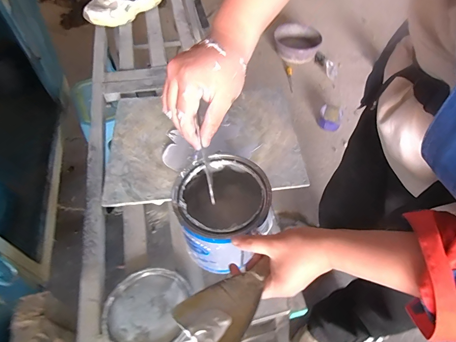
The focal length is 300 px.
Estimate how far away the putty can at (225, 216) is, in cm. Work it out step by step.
Edges: (223, 153), (223, 274)
Actual size ≈ 21.8 cm
Apparent size = 274 - 153 = 121 px
Distance = focal length * actual size / apparent size = 300 * 21.8 / 121 = 54.0 cm
